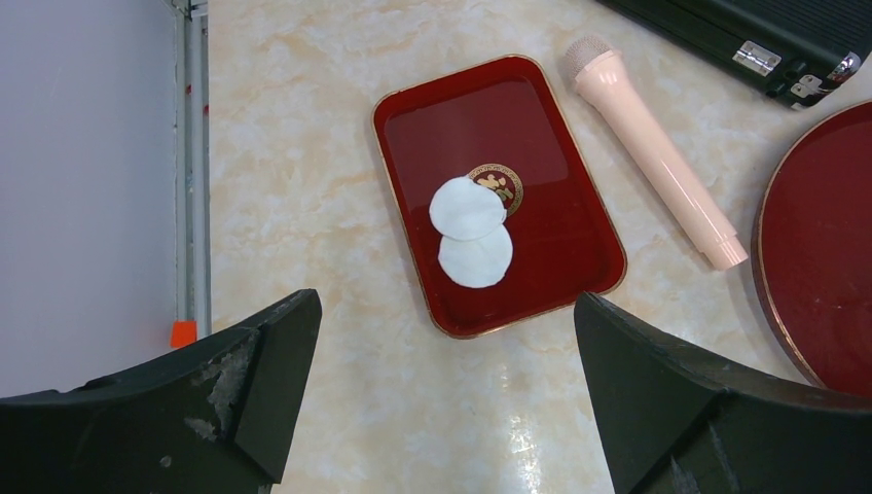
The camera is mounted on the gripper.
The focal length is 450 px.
- Set the gripper width for the small red tray @ 473,124: how wide is it? I need it in millimetres. No need to be exact.
= 168
